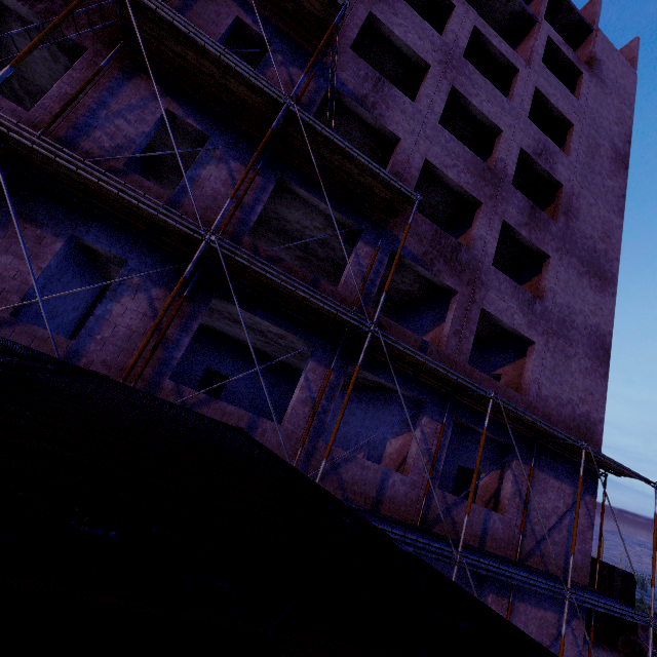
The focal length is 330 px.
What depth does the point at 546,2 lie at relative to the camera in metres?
17.4

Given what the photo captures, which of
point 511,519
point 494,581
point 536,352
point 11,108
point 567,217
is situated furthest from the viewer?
point 567,217

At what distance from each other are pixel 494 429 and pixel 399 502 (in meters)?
4.24

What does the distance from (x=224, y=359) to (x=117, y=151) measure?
31.7ft

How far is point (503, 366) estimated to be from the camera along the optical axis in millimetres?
13758

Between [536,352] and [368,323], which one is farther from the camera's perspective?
[536,352]

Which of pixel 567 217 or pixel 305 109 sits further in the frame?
pixel 567 217

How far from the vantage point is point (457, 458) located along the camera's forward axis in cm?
1367

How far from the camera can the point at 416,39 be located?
12.5 meters

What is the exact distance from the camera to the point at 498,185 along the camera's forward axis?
42.9ft

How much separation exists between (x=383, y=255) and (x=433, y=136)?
5517mm

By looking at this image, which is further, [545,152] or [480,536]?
[545,152]

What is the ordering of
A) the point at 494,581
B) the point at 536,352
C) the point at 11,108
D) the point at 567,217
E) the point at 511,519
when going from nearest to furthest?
1. the point at 11,108
2. the point at 494,581
3. the point at 511,519
4. the point at 536,352
5. the point at 567,217

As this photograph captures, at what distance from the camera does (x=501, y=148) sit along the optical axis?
44.4ft

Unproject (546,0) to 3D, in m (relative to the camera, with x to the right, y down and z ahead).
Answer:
(11.58, -17.41, 17.44)

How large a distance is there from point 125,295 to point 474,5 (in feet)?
73.0

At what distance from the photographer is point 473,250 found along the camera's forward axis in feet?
39.1

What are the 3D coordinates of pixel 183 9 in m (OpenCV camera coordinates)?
(-3.93, -8.62, 8.88)

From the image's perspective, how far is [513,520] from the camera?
34.9 feet

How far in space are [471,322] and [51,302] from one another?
45.3ft

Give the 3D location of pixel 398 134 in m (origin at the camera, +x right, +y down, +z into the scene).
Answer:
(2.43, -6.68, 11.34)

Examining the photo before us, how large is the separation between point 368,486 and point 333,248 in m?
8.26

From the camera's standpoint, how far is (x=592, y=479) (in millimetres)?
12508
